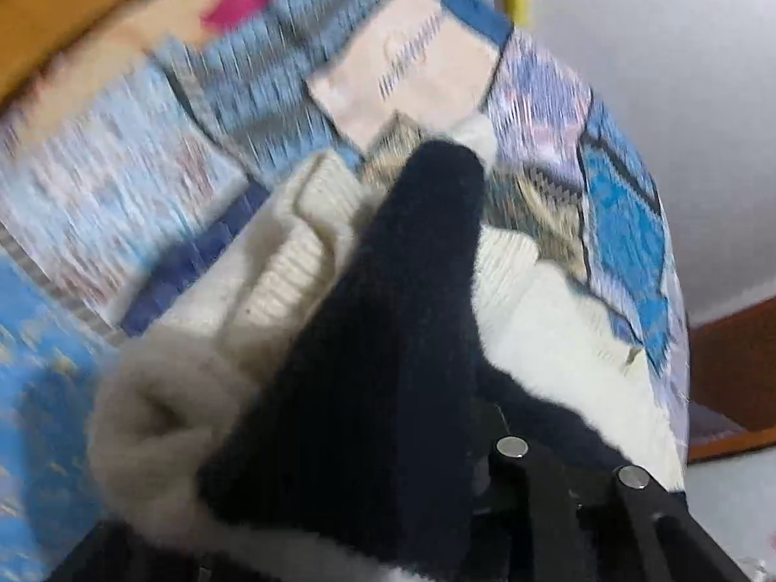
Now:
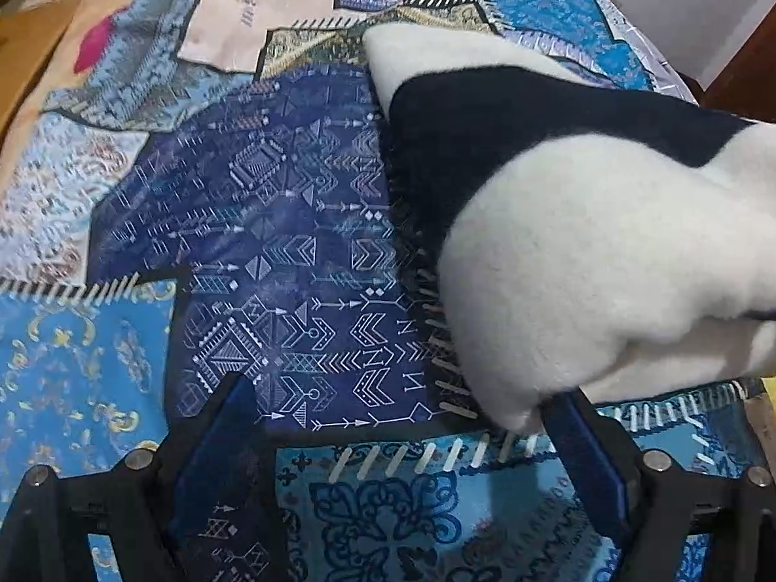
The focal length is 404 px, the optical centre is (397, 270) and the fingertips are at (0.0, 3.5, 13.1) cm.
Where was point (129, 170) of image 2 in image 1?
[211, 215]
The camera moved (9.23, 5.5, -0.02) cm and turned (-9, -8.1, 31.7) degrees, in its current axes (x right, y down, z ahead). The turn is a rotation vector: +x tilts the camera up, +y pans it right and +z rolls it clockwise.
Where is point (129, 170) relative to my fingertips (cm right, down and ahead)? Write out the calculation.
Match in image 1: (211, 215)
Lens distortion: too large to triangulate
Estimated depth: about 22.3 cm
Right of the camera: about -18.1 cm
Down from the camera: about -6.8 cm
From the fingertips = (right, down, depth) - fingertips = (-18.1, -6.8, 22.3) - (0.0, 3.5, 13.1) = (-18.1, -10.3, 9.2) cm
Between the fingers? no
